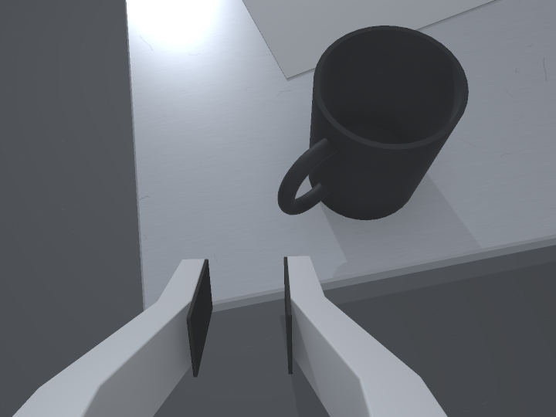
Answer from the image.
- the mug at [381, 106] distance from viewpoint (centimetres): 28.7
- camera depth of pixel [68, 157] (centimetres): 107.4
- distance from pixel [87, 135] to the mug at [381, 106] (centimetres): 100.3
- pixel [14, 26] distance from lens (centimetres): 126.0
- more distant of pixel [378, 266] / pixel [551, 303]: pixel [551, 303]
